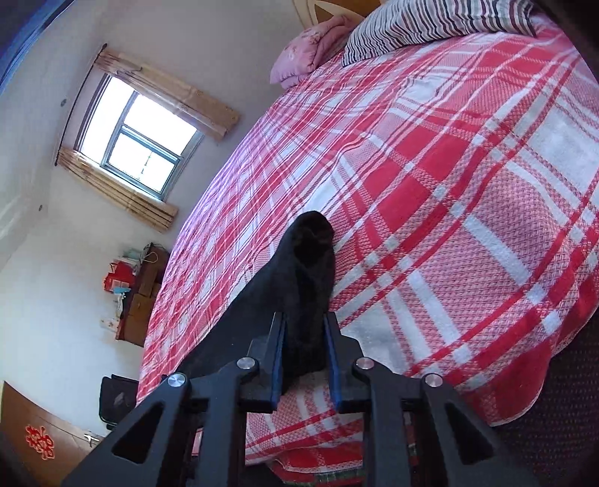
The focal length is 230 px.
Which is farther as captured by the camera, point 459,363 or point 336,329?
point 336,329

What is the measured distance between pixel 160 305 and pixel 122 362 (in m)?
1.81

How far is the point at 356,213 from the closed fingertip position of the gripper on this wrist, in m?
0.09

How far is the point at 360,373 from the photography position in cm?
7.1

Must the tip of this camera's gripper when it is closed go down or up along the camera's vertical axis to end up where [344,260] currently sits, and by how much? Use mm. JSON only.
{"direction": "up", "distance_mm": 35}

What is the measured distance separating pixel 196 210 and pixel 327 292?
1.45 metres

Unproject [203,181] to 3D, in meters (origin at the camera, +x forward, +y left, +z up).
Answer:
(2.297, 1.098, 0.845)

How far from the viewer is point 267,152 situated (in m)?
0.63

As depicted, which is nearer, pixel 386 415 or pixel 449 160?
pixel 386 415

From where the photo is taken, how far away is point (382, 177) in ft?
0.51

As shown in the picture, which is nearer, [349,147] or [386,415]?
[386,415]

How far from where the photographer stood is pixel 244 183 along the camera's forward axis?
0.65 meters

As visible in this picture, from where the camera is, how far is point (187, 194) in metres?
2.34

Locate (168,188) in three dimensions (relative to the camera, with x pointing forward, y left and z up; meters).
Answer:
(2.260, 1.549, 0.807)

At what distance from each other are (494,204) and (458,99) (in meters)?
0.11

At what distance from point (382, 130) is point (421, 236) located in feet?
0.45

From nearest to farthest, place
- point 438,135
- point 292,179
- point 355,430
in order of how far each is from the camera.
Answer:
point 355,430
point 438,135
point 292,179

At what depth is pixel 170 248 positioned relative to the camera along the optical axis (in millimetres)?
2687

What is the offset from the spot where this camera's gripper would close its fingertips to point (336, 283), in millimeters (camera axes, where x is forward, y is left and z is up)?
(12, -20, 21)

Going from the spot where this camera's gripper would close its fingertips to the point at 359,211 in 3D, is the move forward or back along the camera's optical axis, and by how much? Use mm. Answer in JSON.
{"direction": "forward", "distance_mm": 32}

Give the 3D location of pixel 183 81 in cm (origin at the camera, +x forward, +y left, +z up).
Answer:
(152.6, 116.3, 173.2)

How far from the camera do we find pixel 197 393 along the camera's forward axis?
0.06 metres

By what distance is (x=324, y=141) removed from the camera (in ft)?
1.16

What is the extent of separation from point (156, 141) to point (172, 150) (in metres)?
0.23

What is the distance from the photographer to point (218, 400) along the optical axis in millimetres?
58

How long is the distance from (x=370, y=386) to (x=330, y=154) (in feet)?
0.89

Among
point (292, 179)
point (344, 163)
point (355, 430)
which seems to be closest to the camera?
point (355, 430)
